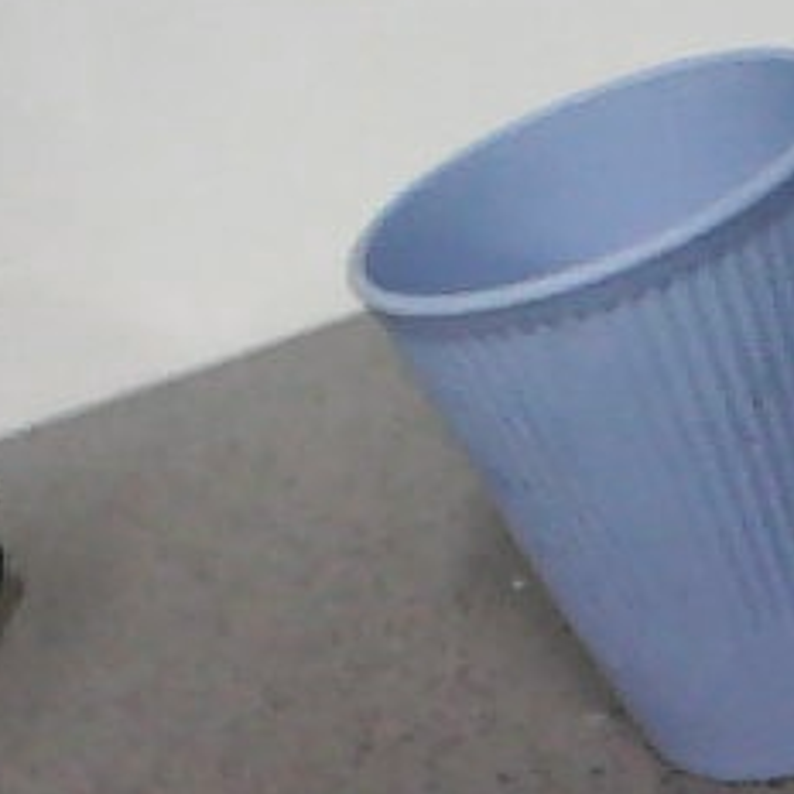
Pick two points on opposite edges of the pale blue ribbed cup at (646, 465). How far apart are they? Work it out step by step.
Actual span ≈ 12.2 cm
Edge pixels: (585, 94), (698, 773)
Span in the image = √((698 - 585)² + (773 - 94)²) = 688 px
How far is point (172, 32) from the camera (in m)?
0.530
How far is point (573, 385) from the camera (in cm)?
24.0
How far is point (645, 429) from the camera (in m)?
0.244
